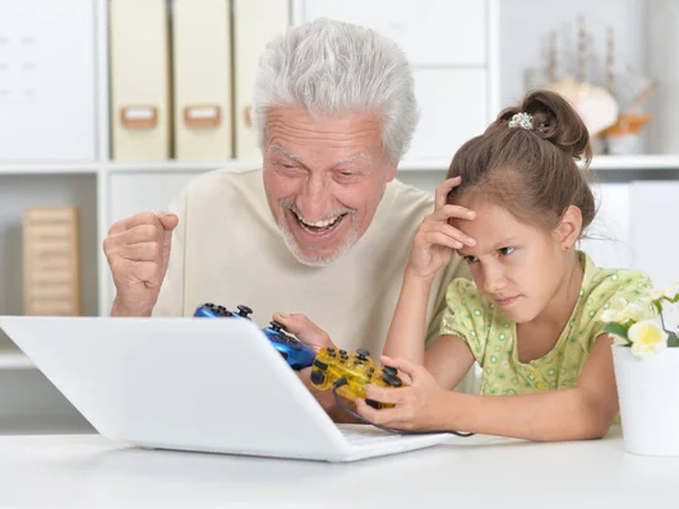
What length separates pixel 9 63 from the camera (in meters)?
2.34

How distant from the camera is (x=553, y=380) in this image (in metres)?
1.34

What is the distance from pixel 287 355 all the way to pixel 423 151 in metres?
1.43

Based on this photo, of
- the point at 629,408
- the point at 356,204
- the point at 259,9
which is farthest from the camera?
the point at 259,9

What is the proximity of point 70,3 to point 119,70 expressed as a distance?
0.19 m

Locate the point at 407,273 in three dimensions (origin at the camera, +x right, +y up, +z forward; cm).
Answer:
(9, -3, 139)

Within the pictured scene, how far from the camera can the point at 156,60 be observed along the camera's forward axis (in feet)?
7.51

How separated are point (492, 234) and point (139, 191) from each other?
1.29m

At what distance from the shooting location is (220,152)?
2312 millimetres

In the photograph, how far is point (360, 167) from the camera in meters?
1.41

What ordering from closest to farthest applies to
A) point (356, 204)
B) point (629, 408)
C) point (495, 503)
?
point (495, 503) < point (629, 408) < point (356, 204)

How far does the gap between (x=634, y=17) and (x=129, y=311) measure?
180cm

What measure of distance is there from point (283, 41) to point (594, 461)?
78cm

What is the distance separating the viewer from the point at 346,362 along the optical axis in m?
0.92

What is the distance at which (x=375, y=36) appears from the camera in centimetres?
145

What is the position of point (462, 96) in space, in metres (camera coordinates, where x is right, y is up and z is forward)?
(0.28, 0.36, 2.38)

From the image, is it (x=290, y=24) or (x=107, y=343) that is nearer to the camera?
(x=107, y=343)

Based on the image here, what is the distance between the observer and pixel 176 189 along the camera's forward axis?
92.8 inches

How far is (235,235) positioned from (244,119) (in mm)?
694

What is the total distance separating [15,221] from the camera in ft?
8.78

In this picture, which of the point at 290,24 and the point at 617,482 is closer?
the point at 617,482

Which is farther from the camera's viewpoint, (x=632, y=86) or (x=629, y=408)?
(x=632, y=86)

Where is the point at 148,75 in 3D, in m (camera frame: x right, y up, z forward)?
(-0.42, 0.39, 2.30)
